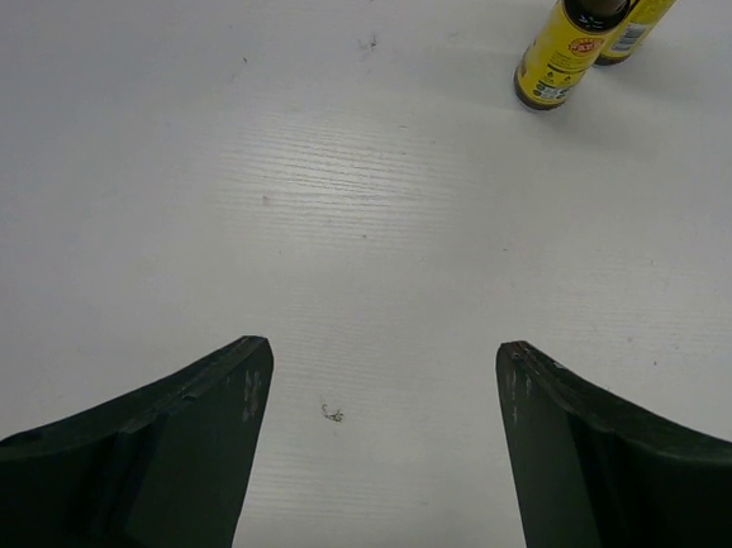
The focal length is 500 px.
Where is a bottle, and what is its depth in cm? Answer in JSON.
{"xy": [589, 12], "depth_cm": 26.0}
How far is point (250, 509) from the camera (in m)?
0.341
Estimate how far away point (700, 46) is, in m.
0.373
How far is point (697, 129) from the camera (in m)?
0.368
